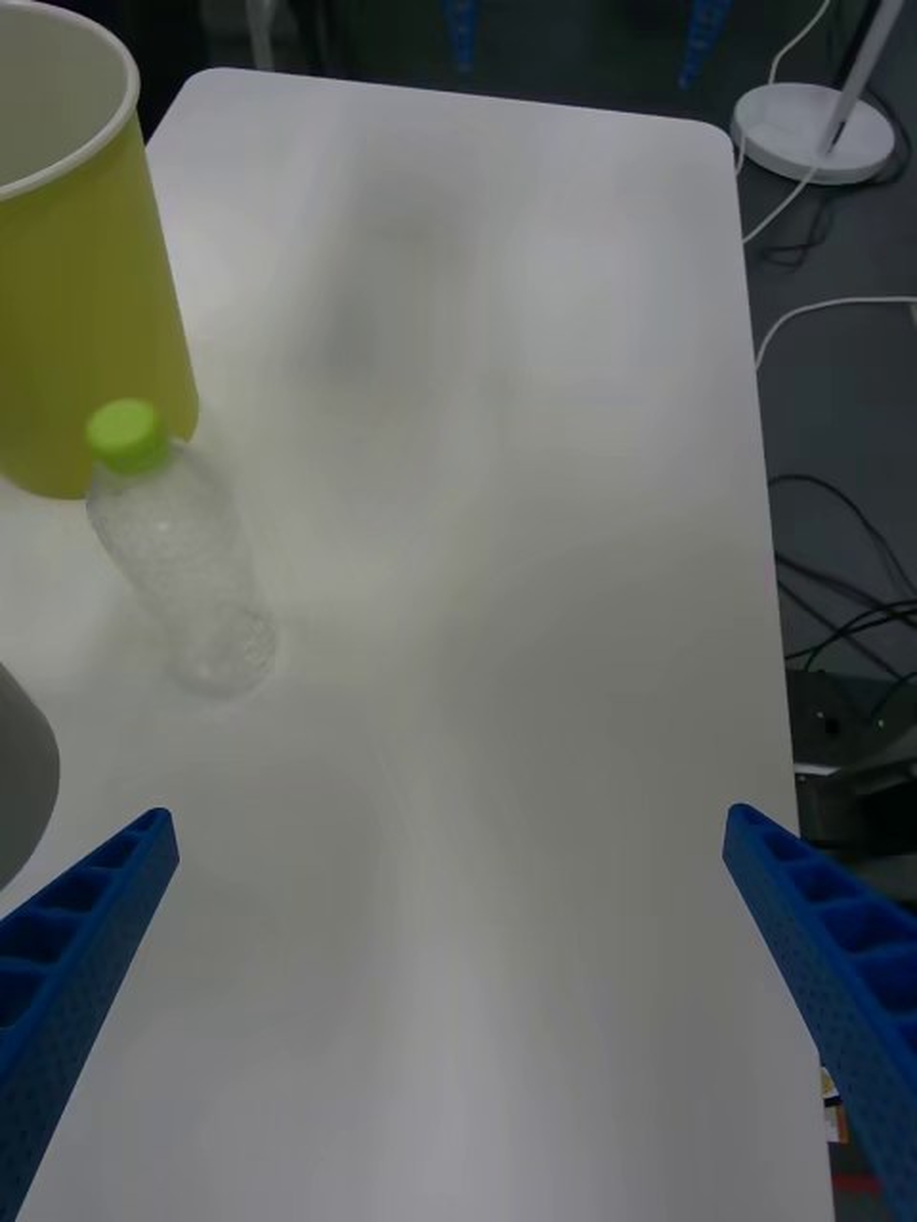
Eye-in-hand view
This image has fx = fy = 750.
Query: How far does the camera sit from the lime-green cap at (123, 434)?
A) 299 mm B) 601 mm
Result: A) 299 mm
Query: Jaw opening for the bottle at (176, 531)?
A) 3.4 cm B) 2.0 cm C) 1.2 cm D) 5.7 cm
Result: D) 5.7 cm
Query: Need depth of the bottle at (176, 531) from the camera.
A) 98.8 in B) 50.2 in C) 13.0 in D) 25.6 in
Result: C) 13.0 in
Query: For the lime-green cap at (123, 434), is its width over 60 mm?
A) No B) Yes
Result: A) No
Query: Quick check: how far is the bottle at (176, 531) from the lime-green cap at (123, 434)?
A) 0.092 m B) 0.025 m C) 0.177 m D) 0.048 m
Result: D) 0.048 m
